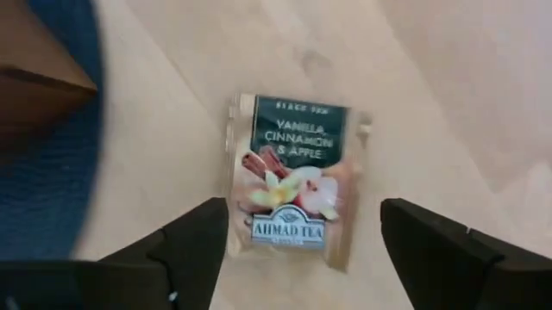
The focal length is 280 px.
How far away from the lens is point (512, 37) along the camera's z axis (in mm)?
150

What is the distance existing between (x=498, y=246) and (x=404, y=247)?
2.7cm

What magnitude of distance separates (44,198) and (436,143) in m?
0.20

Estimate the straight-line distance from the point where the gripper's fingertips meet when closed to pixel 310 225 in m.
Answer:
0.03

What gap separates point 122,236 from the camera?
0.14 m

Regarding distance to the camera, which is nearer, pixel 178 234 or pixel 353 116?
pixel 178 234

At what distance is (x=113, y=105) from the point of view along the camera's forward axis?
133 millimetres

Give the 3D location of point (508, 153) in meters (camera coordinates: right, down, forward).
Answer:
(0.129, -0.001, 0.154)

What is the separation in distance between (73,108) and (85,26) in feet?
0.12

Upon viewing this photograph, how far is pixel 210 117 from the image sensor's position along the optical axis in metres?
0.14

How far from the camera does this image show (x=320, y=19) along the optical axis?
5.52 inches

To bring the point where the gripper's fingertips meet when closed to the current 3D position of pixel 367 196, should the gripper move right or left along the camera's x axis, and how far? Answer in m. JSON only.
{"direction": "right", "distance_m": 0.038}

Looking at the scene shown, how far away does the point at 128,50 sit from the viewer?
133mm

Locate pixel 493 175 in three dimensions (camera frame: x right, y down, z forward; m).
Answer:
(0.121, 0.011, 0.154)

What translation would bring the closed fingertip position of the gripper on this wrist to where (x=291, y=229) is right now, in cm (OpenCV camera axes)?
(-0.4, 1.7, 2.5)

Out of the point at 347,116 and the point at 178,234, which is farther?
the point at 347,116

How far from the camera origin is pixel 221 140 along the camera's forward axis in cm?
14.0

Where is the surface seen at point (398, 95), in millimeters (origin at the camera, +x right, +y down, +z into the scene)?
(64, -32, 146)

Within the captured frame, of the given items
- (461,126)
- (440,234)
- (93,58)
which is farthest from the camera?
(461,126)

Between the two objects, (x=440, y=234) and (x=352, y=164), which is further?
(x=352, y=164)

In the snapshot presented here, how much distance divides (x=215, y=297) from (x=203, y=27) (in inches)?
5.43

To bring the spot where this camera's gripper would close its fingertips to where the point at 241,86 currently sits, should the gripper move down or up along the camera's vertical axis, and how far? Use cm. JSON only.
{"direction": "up", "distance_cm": 5.3}

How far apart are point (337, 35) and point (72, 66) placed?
4.94 inches

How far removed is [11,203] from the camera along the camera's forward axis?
0.420 ft

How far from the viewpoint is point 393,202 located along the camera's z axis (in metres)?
0.09

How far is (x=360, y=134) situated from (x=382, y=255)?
0.221 ft

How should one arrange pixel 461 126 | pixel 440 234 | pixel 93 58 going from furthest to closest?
pixel 461 126
pixel 93 58
pixel 440 234
